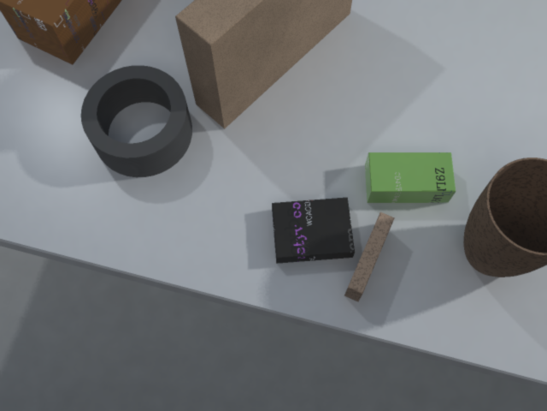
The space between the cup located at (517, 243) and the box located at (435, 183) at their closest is 3 cm.
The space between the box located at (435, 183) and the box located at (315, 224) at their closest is 2 cm.
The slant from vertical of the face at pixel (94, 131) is 90°.
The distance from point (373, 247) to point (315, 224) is 6 cm.
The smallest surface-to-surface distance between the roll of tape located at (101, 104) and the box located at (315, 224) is 11 cm.
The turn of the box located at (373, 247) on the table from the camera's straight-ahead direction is 26°.
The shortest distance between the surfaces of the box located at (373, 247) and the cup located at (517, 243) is 7 cm.
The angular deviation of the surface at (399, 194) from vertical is 2°.
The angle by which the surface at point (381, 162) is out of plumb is 90°.
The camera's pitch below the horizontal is 69°.
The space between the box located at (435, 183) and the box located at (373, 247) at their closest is 2 cm.
